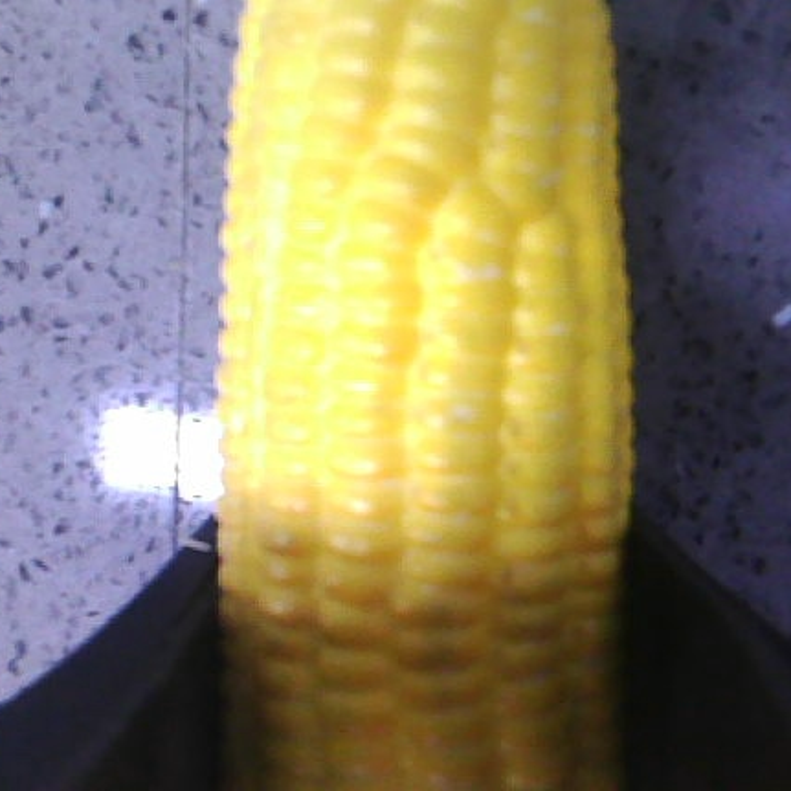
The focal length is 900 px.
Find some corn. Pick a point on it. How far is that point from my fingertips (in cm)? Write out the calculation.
Where the fingertips would meet: at (430, 577), depth ≈ 11.7 cm
Corn: at (426, 424), depth ≈ 8.9 cm
Forward = object depth − fingertip depth = 8.9 − 11.7 = -2.8 cm
Right of the fingertips ≈ -0.1 cm
Down from the fingertips ≈ -2.2 cm
Total distance = √(forward² + right² + down²) = √((-2.8)² + (-0.1)² + (-2.2)²) = 3.6 cm
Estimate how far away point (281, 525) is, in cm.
9.2
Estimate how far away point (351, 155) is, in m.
0.090
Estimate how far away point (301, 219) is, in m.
0.091
